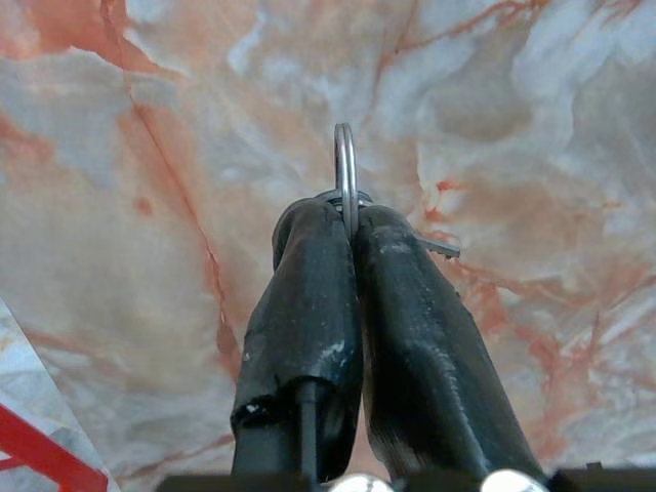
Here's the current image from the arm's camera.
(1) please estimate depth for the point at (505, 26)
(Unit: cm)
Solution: 21.6 cm
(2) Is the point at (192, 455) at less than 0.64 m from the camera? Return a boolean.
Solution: true
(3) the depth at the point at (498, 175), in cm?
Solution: 26.9 cm
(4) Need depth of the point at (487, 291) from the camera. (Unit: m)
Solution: 0.329 m
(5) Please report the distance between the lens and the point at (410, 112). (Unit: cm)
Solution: 23.7 cm
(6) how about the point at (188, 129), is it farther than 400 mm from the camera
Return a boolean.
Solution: false
